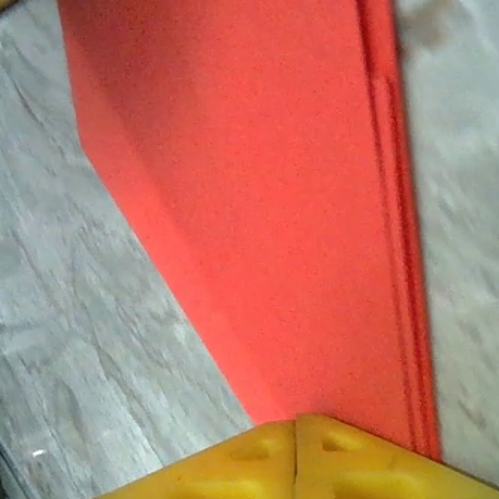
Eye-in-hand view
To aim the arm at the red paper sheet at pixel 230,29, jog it 1.0 centimetres to the left and 6.1 centimetres up.
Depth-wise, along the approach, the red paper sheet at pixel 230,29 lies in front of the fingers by 2.5 centimetres.
